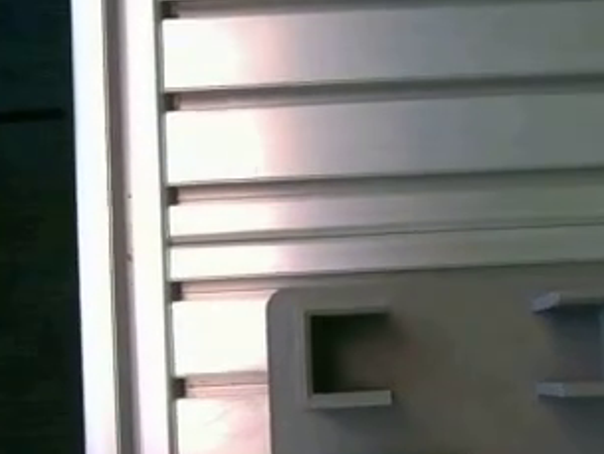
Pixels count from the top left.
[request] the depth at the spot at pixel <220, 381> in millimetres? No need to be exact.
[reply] Roughly 324 millimeters.
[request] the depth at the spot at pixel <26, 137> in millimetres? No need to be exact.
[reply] Roughly 1233 millimeters.
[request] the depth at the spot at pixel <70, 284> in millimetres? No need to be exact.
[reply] Roughly 1186 millimeters.
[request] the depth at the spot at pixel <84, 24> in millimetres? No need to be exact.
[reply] Roughly 349 millimeters.
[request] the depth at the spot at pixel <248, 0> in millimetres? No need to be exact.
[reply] Roughly 350 millimeters.
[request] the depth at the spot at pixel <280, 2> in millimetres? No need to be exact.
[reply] Roughly 348 millimeters.
